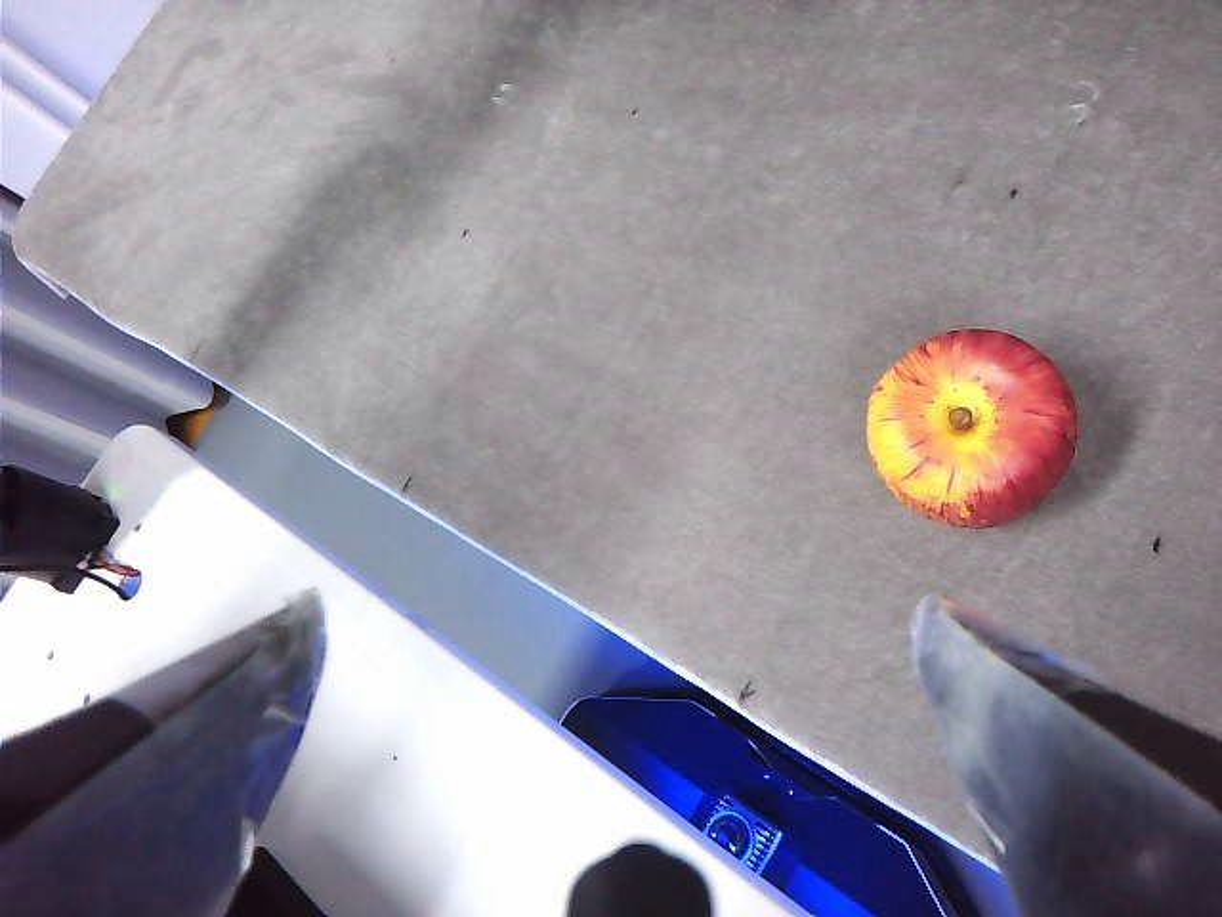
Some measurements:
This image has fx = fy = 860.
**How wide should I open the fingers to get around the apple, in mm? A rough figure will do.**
68 millimeters.

